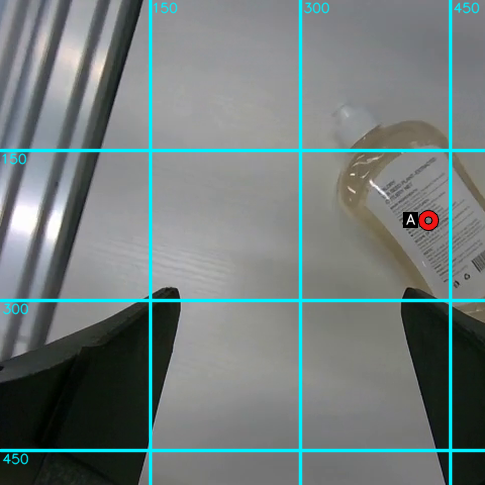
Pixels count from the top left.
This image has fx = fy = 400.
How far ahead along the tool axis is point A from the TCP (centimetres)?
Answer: 11.0 centimeters forward.
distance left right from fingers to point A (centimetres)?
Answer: I'd say 9.7 centimeters right.
